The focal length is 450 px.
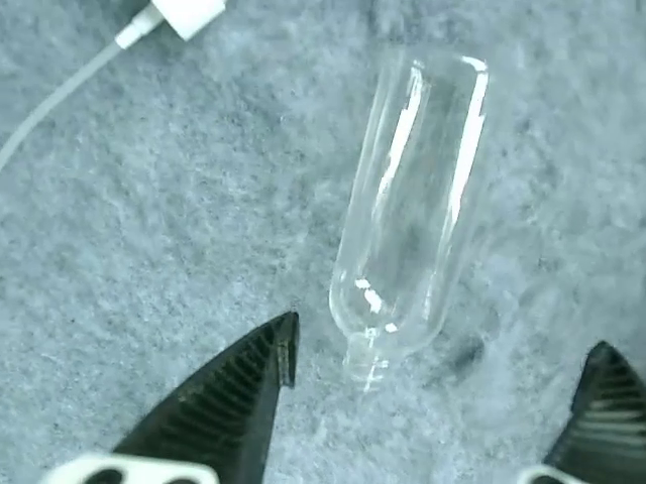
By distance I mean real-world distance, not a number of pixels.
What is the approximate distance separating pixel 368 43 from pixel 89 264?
0.421 feet

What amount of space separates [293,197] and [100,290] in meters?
0.081

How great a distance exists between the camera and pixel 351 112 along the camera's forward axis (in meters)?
0.161

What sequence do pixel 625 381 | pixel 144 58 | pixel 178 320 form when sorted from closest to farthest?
pixel 625 381 → pixel 144 58 → pixel 178 320

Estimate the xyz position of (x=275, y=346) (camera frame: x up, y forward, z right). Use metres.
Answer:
(-0.026, 0.114, -0.015)

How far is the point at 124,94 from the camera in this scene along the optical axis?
15.6cm

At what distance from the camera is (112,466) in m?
0.071

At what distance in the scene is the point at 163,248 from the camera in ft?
0.554

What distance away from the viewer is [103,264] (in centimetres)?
16.9

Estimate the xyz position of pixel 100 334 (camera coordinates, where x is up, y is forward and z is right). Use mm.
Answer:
(-35, 176, -90)

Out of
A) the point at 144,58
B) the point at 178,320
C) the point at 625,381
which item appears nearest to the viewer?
the point at 625,381

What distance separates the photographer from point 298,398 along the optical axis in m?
0.186

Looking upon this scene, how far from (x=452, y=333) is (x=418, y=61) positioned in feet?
0.343

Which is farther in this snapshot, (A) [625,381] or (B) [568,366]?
(B) [568,366]

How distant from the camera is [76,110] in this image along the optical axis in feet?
0.512

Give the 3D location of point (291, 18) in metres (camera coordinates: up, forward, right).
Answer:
(0.075, 0.153, -0.015)

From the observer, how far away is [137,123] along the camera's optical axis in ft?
0.519

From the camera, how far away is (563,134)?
0.551 ft

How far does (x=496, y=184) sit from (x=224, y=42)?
0.109 m

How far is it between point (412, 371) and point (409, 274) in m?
0.042

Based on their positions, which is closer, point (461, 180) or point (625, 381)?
point (625, 381)
